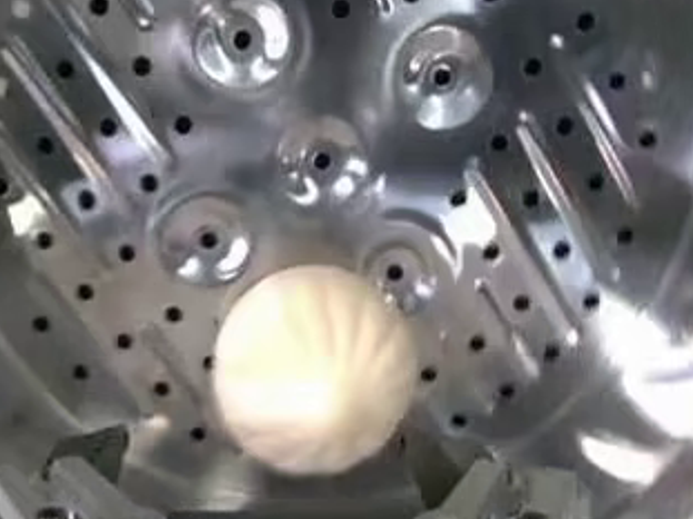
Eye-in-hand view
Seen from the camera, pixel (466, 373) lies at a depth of 29.8 cm.
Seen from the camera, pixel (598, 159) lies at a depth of 28.4 cm.
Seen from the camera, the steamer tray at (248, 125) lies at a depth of 26.0 cm.
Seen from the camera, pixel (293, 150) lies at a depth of 26.5 cm.
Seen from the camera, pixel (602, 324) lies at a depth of 29.8 cm.
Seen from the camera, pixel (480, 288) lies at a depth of 28.9 cm.
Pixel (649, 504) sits 24.5 cm from the camera.
